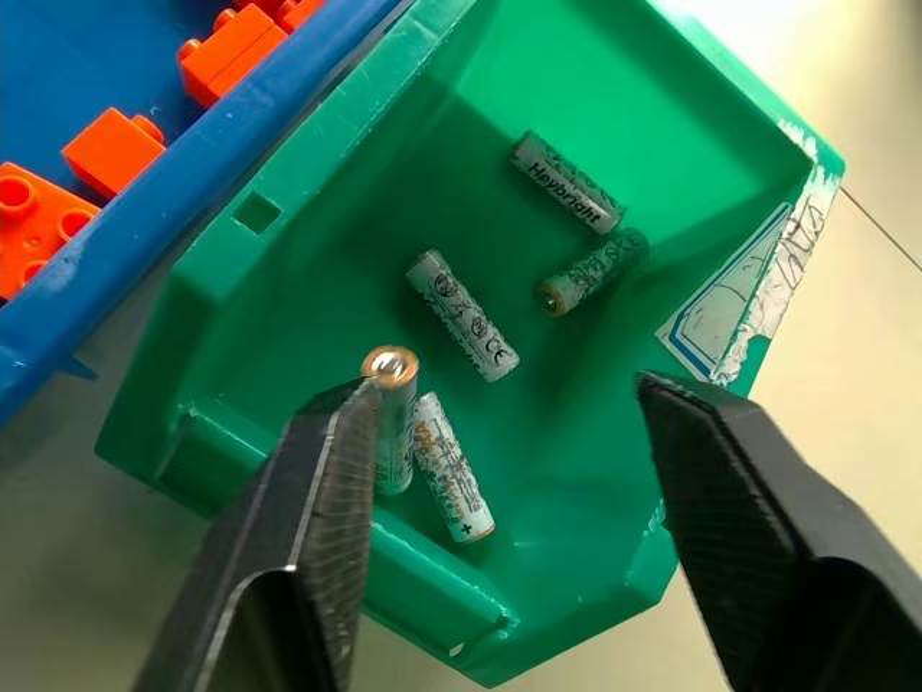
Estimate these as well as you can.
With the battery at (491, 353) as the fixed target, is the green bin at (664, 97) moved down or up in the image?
down
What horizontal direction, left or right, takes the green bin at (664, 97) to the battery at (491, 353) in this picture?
left
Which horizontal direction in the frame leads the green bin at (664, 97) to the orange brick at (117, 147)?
left
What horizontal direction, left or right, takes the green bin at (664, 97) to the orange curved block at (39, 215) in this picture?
left
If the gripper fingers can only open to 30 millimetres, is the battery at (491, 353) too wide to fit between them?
no
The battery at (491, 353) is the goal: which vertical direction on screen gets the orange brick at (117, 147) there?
down
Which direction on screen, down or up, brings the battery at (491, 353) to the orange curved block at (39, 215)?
up
